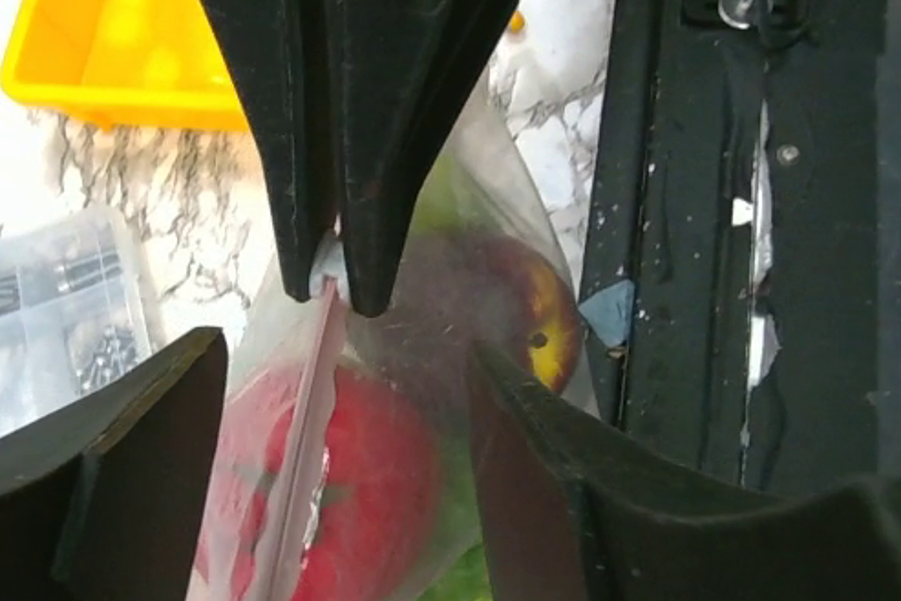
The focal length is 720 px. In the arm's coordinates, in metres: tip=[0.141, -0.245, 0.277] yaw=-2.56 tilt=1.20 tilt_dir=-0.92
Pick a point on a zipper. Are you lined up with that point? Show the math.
Zipper: pixel (298, 452)
Going straight down, the gripper lands at: (339, 358)
Offset right in the picture ≈ -0.005 m
Offset up in the picture ≈ -0.019 m
Picture right, in the arm's axes = (cos(yaw), sin(yaw)) = (cos(-2.56), sin(-2.56)) = (-0.836, -0.549)
Picture up, in the arm's axes = (-sin(yaw), cos(yaw)) = (0.549, -0.836)
Move = offset right * picture right + offset up * picture up = -0.005 * (-0.836, -0.549) + (-0.019) * (0.549, -0.836) = (-0.006, 0.019) m
Target = tip + move = (0.141, -0.245) + (-0.006, 0.019) = (0.135, -0.226) m
Distance to move = sqrt((-0.006)^2 + 0.019^2) = 0.01992 m
Lined up (within 0.02 m)? 0.01992 < 0.02, so yes
